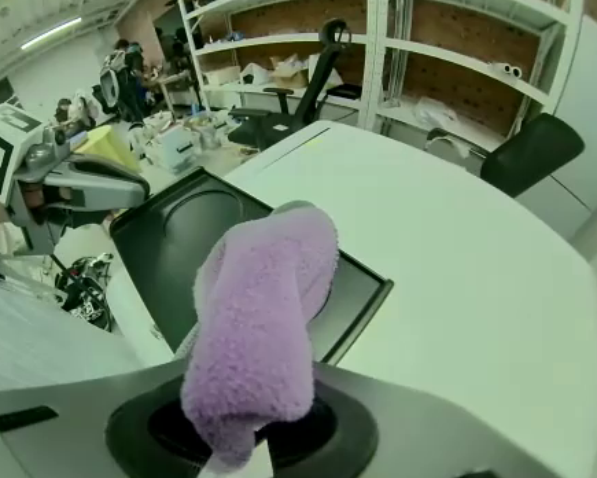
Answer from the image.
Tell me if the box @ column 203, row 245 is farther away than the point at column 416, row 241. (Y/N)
N
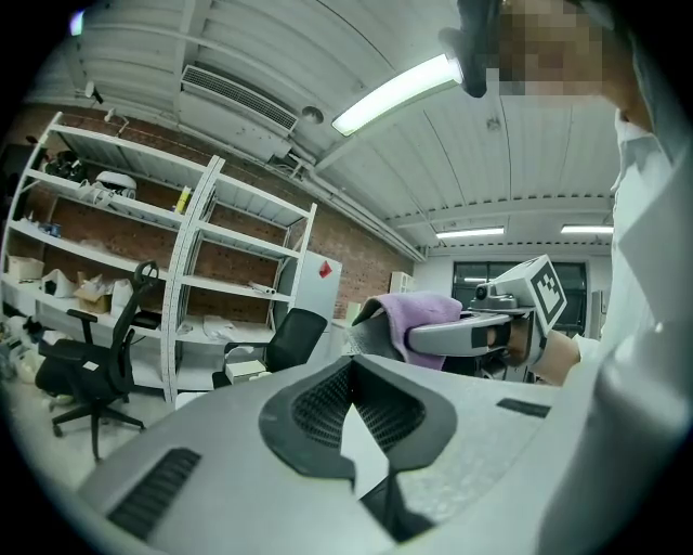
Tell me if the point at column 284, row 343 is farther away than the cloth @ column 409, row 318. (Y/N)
Y
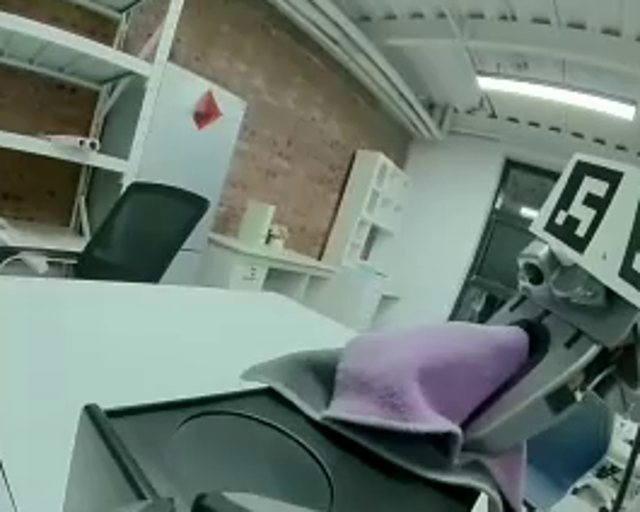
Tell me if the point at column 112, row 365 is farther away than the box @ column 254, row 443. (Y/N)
Y
